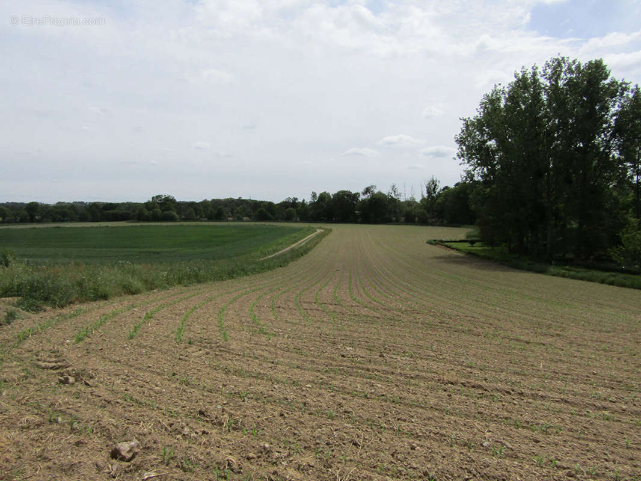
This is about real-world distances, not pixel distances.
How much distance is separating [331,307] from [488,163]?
33034 mm

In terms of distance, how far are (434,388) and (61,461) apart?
4.92 metres

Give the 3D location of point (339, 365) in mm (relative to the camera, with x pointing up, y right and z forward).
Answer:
(-2266, 342, 7094)

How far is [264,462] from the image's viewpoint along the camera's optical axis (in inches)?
163

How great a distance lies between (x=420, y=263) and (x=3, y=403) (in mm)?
28093

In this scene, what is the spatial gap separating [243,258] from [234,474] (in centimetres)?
2526

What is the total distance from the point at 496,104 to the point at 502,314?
34.5 metres

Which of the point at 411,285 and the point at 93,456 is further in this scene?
the point at 411,285

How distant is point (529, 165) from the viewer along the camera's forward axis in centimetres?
3347

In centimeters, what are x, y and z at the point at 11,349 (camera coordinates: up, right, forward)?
(-213, -601, 764)

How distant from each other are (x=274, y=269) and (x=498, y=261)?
20.0 m

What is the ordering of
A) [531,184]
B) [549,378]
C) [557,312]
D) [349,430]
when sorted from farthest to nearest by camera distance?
[531,184]
[557,312]
[549,378]
[349,430]

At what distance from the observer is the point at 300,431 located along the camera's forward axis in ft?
15.6

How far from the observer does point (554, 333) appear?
10039 mm

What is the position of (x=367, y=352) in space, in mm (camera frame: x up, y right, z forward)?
(-2271, 944, 7949)

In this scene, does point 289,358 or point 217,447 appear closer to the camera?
point 217,447

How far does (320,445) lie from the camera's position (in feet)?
14.7

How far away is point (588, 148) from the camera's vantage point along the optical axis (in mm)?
31812

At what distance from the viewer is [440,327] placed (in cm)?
1028

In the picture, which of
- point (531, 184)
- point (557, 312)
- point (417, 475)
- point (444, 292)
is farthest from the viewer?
point (531, 184)

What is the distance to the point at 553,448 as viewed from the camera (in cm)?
456

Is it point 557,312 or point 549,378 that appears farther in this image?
point 557,312

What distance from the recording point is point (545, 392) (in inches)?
242
